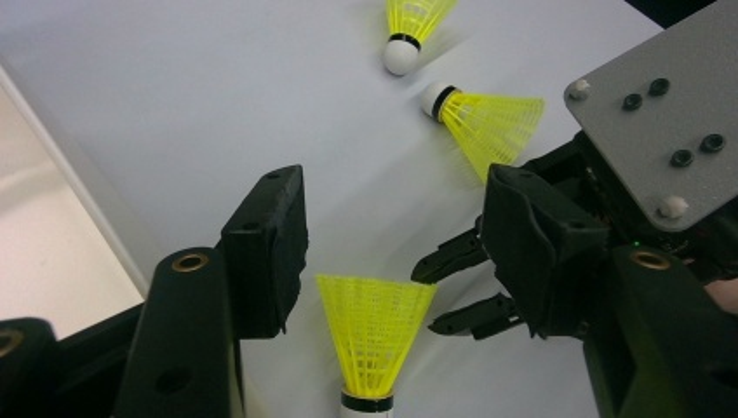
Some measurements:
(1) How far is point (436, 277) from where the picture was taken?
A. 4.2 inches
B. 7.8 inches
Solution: B.
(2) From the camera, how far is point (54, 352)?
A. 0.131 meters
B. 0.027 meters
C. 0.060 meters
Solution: C.
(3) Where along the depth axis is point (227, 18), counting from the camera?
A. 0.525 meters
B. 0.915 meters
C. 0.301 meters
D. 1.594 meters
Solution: C.
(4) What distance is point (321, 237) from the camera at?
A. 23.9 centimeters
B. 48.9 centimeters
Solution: A.
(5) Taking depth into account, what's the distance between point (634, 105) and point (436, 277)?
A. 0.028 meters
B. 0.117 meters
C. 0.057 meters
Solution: B.
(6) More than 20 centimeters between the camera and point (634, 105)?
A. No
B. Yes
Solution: A.
